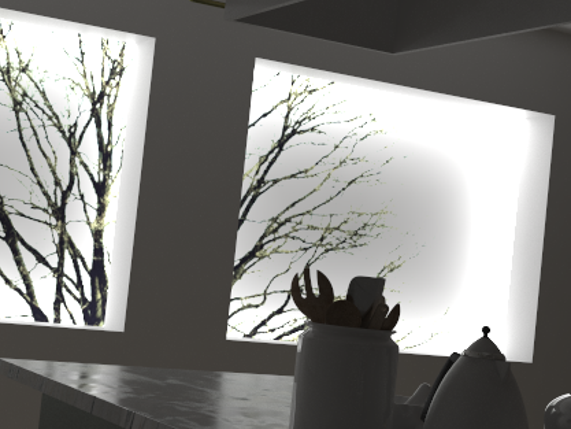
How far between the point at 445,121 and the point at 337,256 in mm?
970

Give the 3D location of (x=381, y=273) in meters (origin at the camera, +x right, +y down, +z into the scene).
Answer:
(0.49, 0.30, 6.26)

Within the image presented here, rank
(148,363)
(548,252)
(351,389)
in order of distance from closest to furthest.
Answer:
(351,389)
(148,363)
(548,252)

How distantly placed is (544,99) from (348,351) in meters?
4.48

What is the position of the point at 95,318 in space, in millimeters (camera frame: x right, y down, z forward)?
(-864, 473, 5467)

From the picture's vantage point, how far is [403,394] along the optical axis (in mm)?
5834

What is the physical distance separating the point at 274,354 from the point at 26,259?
1.19 m

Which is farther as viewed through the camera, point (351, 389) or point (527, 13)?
point (527, 13)

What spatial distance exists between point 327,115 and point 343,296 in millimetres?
910

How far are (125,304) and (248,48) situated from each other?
1261 mm

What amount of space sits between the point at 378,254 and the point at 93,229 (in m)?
1.56

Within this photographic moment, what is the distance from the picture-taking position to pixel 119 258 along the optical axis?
17.1ft

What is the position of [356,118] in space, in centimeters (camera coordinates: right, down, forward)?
(36, -48, 617)

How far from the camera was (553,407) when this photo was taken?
1.78m

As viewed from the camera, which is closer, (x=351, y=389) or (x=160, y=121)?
(x=351, y=389)

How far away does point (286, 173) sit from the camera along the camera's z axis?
597 cm

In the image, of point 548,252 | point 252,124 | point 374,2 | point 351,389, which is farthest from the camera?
point 548,252

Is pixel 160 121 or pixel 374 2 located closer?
pixel 374 2

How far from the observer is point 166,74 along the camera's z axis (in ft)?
17.0

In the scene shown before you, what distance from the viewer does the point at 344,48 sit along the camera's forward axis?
18.5 feet

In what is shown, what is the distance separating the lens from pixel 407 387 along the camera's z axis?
5.85 m

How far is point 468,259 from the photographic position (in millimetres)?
6545

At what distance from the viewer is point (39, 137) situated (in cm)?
532
